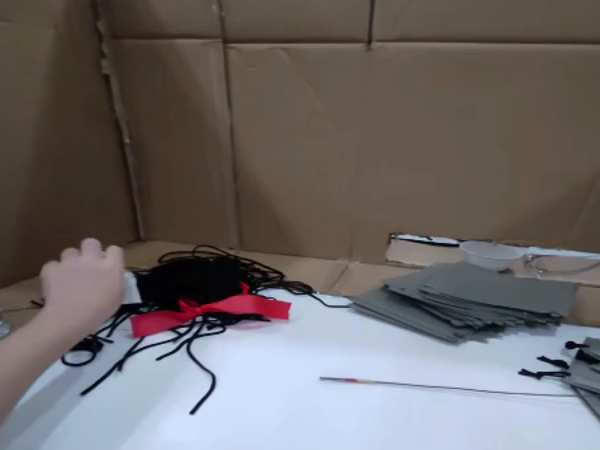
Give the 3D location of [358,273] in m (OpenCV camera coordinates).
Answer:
(0.105, 0.116, 0.729)

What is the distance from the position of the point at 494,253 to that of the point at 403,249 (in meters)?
0.171

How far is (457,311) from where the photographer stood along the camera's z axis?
1.750 feet

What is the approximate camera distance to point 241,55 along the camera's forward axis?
2.418 feet

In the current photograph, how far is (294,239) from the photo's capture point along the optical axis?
2.665 feet

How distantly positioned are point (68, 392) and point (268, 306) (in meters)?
0.254

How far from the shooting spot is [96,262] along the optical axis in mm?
446

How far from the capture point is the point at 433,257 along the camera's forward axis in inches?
30.77

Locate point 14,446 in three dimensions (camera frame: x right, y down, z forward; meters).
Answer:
(-0.236, 0.241, 0.317)

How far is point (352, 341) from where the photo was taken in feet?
1.602

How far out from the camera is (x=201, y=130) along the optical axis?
803 mm

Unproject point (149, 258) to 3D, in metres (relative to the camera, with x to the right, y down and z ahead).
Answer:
(-0.273, 0.087, 0.801)

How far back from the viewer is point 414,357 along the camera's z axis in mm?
453

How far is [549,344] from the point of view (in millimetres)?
482

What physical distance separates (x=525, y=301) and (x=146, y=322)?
50.3 cm
